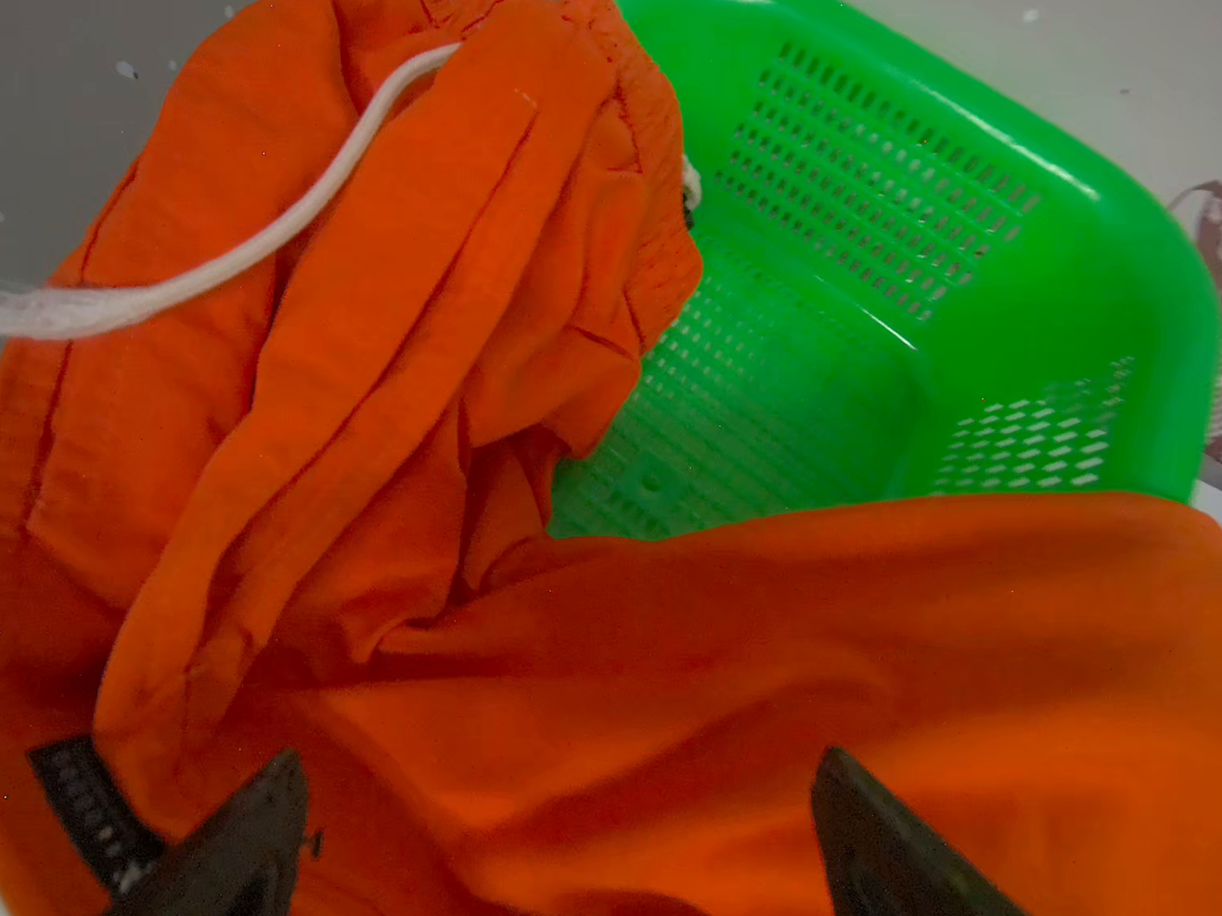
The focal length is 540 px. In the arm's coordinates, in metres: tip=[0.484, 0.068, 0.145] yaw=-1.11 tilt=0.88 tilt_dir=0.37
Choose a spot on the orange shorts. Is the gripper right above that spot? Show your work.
Orange shorts: pixel (707, 703)
Spot straight below the gripper: (527, 755)
Error right in the picture ~ 0.046 m
Error up in the picture ~ 0.012 m
Picture right, in the arm's axes = (cos(yaw), sin(yaw)) = (cos(-1.11), sin(-1.11)) = (0.445, -0.896)
Picture up, in the arm's axes = (-sin(yaw), cos(yaw)) = (0.896, 0.445)
Move = error right * picture right + error up * picture up = 0.046 * (0.445, -0.896) + 0.012 * (0.896, 0.445) = (0.031, -0.036) m
Goal = tip + move = (0.484, 0.068) + (0.031, -0.036) = (0.515, 0.032) m
Distance to move = sqrt(0.031**2 + (-0.036)**2) = 0.048 m
Lined up (within 0.02 m)? 0.048 >= 0.02, so no
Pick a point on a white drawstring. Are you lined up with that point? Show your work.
White drawstring: pixel (254, 252)
Spot straight below the gripper: (527, 755)
Error right in the picture ~ -0.072 m
Error up in the picture ~ 0.105 m
Picture right, in the arm's axes = (cos(yaw), sin(yaw)) = (cos(-1.11), sin(-1.11)) = (0.445, -0.896)
Picture up, in the arm's axes = (-sin(yaw), cos(yaw)) = (0.896, 0.445)
Move = error right * picture right + error up * picture up = -0.072 * (0.445, -0.896) + 0.105 * (0.896, 0.445) = (0.062, 0.111) m
Goal = tip + move = (0.484, 0.068) + (0.062, 0.111) = (0.546, 0.179) m
Distance to move = sqrt(0.062**2 + 0.111**2) = 0.127 m
Lined up (within 0.02 m)? 0.127 >= 0.02, so no
